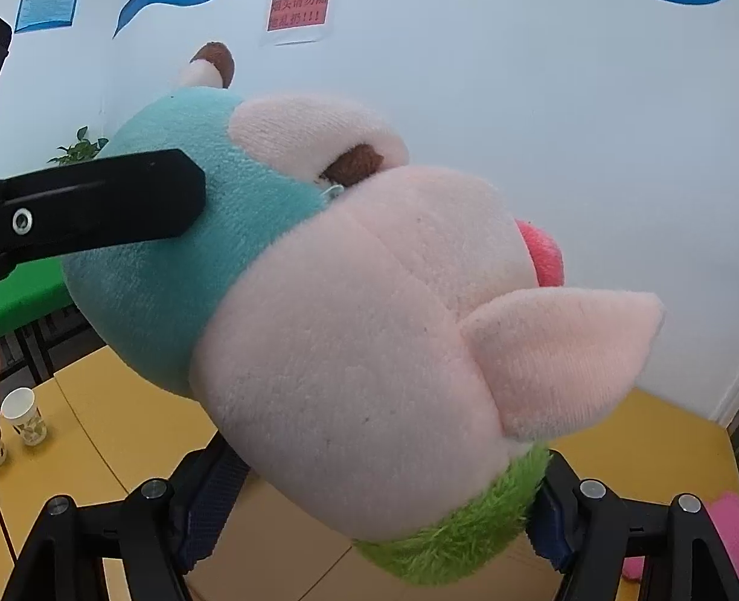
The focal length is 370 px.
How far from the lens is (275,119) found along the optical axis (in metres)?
0.07

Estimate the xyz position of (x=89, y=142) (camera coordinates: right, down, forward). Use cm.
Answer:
(-159.0, -92.5, 154.3)

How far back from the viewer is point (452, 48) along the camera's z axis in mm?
641

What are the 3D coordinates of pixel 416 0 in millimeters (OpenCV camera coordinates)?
(103, -670, 627)

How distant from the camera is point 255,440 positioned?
6.6cm

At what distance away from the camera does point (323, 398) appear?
0.06 m

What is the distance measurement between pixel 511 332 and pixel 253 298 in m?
0.05

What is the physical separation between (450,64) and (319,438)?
0.81 meters

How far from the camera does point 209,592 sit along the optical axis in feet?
0.88

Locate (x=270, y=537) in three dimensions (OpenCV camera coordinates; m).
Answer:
(-0.112, 0.262, 0.345)

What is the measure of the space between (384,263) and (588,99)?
747 mm

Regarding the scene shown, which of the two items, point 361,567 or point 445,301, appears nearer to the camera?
point 445,301

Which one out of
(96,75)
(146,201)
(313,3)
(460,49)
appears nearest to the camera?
(146,201)

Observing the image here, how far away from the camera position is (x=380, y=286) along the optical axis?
0.211 feet

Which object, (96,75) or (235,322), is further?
(96,75)

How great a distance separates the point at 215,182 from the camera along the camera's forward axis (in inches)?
2.64

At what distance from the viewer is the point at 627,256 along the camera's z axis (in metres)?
0.62

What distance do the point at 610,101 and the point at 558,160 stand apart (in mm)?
172

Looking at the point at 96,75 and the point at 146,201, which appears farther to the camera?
the point at 96,75

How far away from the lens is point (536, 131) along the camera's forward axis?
630mm

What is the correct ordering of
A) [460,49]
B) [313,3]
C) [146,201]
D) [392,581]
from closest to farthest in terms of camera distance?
[146,201]
[392,581]
[460,49]
[313,3]

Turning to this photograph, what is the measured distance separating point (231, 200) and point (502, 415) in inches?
2.62

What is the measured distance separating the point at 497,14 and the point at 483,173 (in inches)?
14.15
